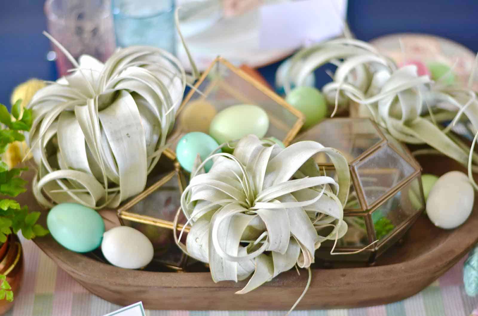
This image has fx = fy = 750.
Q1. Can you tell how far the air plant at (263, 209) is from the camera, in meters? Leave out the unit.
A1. 0.632

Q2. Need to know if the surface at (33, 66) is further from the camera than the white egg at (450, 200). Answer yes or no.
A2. yes

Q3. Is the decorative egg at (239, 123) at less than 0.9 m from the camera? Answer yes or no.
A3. yes

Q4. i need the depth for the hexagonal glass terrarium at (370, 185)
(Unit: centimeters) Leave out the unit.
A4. 70.4

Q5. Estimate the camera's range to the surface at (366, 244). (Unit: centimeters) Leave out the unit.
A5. 71.1

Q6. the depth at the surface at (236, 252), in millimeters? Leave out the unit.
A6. 629

